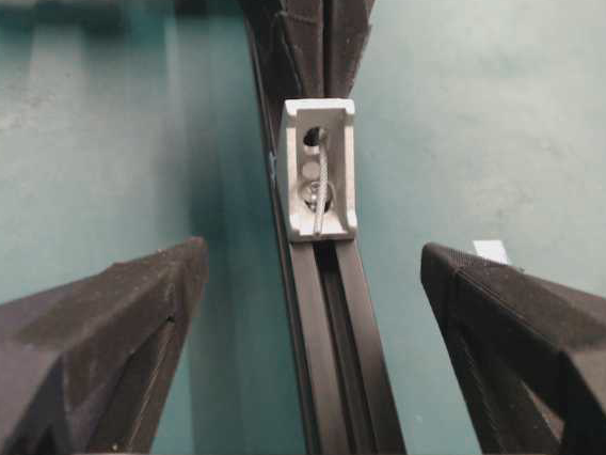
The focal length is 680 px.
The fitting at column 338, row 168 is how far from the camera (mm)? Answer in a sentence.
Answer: Relative to the camera, the fitting at column 338, row 168 sits at a depth of 190 mm.
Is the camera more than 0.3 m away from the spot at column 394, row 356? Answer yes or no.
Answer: No.
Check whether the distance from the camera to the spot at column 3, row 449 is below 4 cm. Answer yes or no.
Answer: No.
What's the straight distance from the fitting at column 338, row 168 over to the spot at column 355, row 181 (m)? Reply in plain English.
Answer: Straight-line distance, the fitting at column 338, row 168 to the spot at column 355, row 181: 0.065 m.
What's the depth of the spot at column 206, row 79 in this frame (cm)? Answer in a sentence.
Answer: The spot at column 206, row 79 is at a depth of 27.7 cm.
